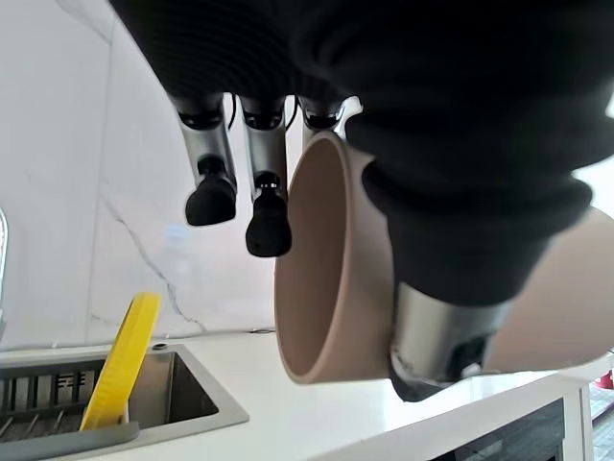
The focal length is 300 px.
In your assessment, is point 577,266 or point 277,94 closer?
point 277,94

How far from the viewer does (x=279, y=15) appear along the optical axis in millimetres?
56

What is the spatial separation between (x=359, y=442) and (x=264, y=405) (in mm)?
113

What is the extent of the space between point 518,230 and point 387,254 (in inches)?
1.54

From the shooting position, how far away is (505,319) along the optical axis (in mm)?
105

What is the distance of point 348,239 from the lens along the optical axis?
0.295 feet

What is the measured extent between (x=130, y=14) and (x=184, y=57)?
0.012 m

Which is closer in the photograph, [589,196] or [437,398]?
[589,196]

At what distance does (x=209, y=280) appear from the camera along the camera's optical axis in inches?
29.99

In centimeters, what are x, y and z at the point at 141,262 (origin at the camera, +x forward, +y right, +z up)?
(68.8, -38.3, -3.2)

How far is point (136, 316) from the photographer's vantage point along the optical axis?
1.147ft

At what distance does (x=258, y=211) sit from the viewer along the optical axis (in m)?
0.116

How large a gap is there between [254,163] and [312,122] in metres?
0.029

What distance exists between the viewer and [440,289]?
0.067 meters

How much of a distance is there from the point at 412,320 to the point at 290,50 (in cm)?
6.9

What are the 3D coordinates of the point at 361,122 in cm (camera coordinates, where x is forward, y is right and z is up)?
(6.0, 1.0, 2.5)

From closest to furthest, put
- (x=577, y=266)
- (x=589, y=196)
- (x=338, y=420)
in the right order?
(x=589, y=196) → (x=577, y=266) → (x=338, y=420)

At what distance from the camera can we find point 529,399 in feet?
1.366

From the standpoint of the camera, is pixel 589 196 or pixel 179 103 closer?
pixel 589 196

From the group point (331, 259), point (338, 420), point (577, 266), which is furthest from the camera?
point (338, 420)

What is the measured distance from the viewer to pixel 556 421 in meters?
0.514

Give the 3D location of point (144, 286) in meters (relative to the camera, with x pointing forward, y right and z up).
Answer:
(0.687, -0.376, -0.086)

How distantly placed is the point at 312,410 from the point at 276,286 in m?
0.214
